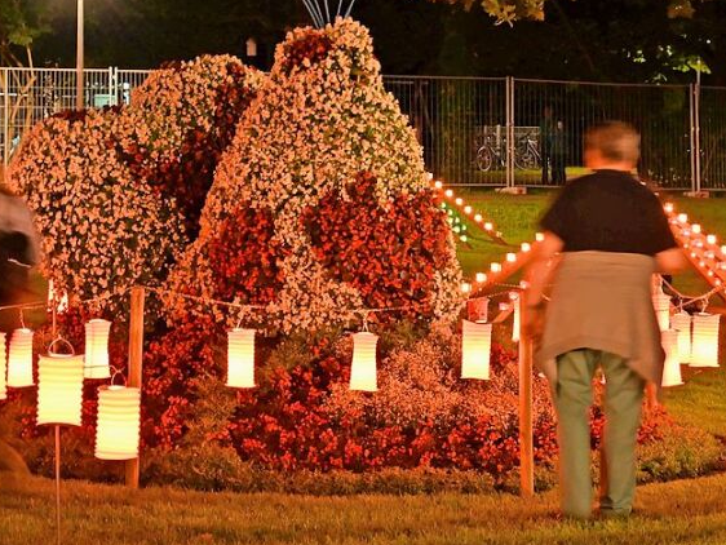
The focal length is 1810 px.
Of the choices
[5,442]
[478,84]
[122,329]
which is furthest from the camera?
[478,84]

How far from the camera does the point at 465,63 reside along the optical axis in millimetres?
34588

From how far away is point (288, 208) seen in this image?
448 inches

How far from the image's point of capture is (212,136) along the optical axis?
1276 centimetres

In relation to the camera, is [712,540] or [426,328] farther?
[426,328]

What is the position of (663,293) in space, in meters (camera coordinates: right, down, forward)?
(2.15, 0.15, 12.94)

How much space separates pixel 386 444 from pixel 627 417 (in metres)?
2.44

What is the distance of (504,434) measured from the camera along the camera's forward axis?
10.6m

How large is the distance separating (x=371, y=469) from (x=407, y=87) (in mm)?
20058

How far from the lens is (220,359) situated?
11499 millimetres

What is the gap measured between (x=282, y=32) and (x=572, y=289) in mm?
34575

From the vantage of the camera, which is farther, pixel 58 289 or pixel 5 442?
pixel 58 289

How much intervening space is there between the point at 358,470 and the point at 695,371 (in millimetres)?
5590

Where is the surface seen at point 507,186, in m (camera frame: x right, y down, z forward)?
(2.36, -1.41, 29.69)

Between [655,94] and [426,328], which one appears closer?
[426,328]

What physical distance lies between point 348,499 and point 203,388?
6.07ft

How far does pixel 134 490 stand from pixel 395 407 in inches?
69.4

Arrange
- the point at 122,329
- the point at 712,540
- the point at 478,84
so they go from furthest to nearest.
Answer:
1. the point at 478,84
2. the point at 122,329
3. the point at 712,540

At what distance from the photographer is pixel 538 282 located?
8.17 metres

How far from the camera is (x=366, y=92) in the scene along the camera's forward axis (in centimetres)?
1149

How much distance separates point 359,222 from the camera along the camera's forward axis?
11295 mm

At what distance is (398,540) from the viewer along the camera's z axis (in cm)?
802

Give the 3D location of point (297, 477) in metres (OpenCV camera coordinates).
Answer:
(-0.36, 1.13, 10.01)
